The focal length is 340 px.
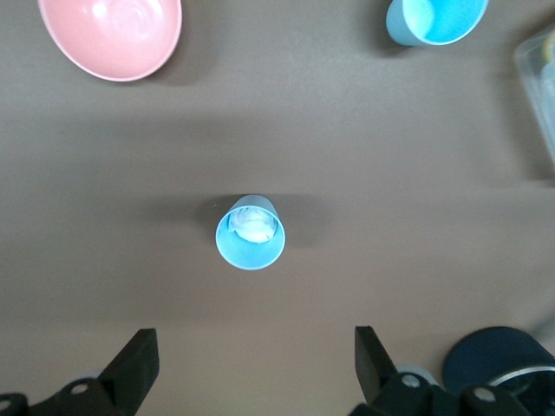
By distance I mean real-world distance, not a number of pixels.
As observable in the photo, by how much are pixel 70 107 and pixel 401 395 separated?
0.45 metres

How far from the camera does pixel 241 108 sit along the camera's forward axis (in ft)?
1.32

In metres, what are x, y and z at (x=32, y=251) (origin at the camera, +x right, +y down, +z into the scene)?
(-0.341, 0.059, 0.459)

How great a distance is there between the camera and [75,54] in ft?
1.12

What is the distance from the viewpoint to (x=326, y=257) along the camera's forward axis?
1.535ft

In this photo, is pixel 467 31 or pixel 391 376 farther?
pixel 467 31

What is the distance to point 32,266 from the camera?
46.6cm

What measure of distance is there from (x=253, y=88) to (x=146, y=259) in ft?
0.89

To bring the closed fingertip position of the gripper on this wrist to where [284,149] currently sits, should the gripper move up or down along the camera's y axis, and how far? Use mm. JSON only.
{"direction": "up", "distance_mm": 134}

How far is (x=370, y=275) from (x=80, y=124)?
42.8 centimetres

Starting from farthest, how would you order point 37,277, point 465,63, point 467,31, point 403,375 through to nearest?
point 37,277 → point 465,63 → point 467,31 → point 403,375

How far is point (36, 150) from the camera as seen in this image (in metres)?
0.41

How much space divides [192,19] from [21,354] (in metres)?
0.55

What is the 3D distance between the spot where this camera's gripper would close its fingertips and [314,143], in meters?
0.29

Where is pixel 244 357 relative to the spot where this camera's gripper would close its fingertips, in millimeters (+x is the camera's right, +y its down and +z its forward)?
(-44, 172, 358)

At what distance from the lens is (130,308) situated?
1.610 feet

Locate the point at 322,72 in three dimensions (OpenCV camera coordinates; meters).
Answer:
(0.050, -0.160, 0.390)

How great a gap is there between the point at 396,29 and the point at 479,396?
35.8cm

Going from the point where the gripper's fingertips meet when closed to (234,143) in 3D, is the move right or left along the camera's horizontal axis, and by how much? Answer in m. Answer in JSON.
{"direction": "left", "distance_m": 0.045}

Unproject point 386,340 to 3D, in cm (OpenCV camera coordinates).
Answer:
(16.5, 20.2, 51.5)

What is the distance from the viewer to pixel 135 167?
16.66 inches

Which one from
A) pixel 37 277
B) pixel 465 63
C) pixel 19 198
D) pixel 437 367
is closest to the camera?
pixel 465 63

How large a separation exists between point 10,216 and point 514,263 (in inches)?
27.44

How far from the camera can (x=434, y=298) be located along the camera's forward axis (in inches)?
19.37

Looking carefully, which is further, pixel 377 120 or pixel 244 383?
pixel 244 383

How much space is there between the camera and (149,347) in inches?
5.57

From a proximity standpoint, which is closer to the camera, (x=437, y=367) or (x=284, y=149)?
(x=284, y=149)
